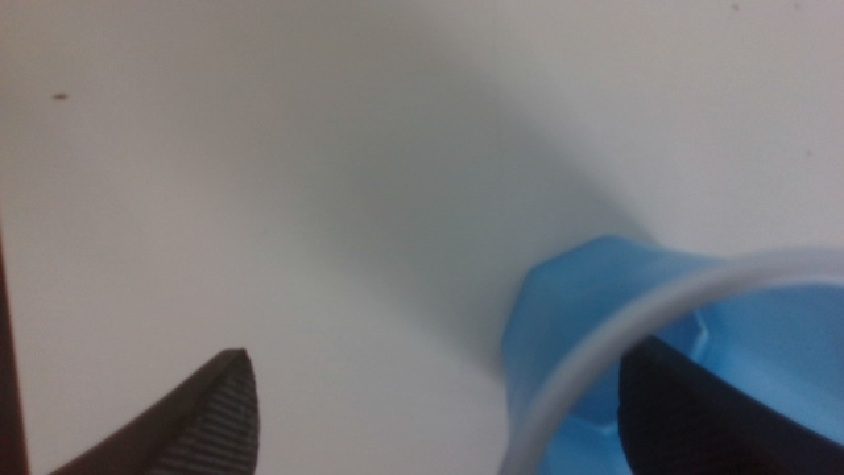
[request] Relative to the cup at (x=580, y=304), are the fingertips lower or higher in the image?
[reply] lower
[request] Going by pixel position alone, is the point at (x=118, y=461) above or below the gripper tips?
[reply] below
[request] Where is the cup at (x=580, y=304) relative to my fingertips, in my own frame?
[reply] right 3.3cm, up 0.4cm and forward 2.5cm
